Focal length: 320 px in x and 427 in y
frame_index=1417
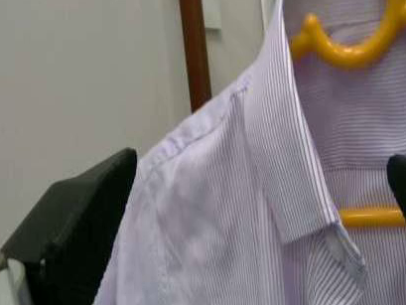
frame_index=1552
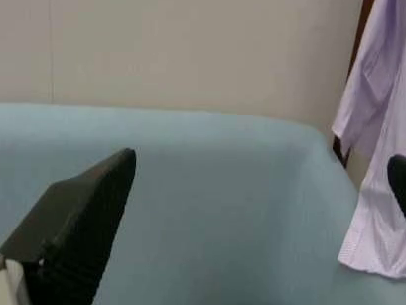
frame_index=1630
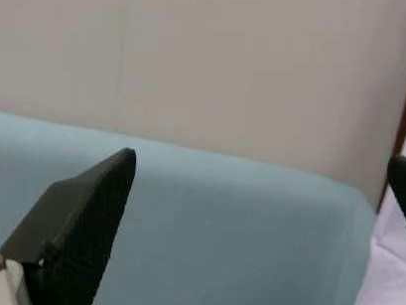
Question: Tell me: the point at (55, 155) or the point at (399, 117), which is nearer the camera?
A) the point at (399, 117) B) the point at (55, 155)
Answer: B

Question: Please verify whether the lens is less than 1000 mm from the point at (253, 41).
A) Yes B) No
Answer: A

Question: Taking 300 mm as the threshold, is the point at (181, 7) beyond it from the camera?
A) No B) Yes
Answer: B

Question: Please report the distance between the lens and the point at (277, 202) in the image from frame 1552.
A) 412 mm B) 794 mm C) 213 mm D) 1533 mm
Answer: B

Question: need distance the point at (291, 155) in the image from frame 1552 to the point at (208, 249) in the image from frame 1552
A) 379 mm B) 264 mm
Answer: B

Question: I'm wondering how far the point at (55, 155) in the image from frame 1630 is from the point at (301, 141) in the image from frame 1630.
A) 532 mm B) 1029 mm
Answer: A

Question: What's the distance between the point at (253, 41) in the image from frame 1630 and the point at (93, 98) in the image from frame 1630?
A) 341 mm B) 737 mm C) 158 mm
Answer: A

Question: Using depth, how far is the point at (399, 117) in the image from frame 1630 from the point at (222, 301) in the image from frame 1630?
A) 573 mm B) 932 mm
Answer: A

